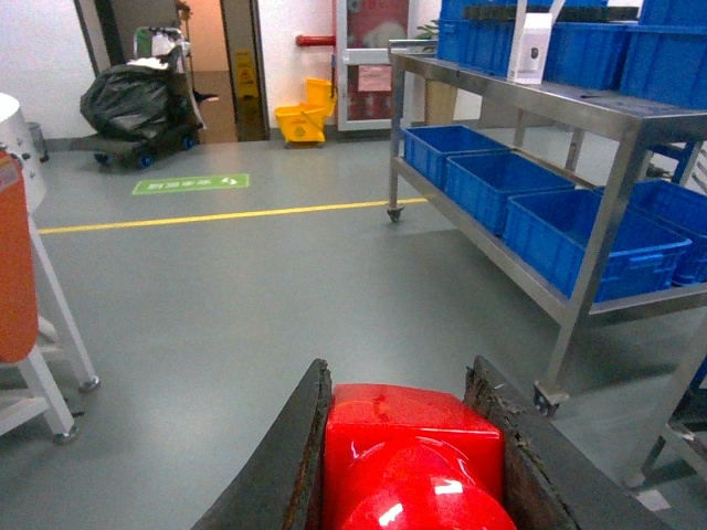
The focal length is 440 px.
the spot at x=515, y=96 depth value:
1.30 m.
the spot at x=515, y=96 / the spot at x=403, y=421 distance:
1.42 m.
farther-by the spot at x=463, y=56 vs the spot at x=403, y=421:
1.76 m.
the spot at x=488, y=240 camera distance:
1.55 m.
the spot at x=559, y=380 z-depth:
1.29 m.
